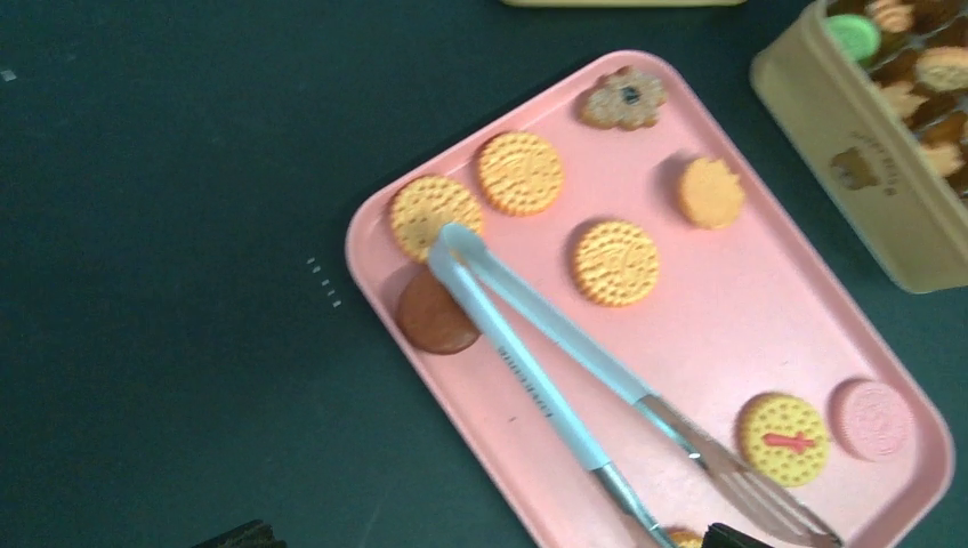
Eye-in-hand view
If the pink tray @ x=748, y=325 were picked up and set down at the orange cookie @ x=435, y=202, which way would it have moved across the image: left or right? Left
Compared with the pink tray @ x=748, y=325, is the dark brown cookie @ x=438, y=328 on the right or the left in the picture? Left
In the image, should the dark brown cookie @ x=438, y=328 move up or down to reach the orange cookie @ x=435, y=202? Up
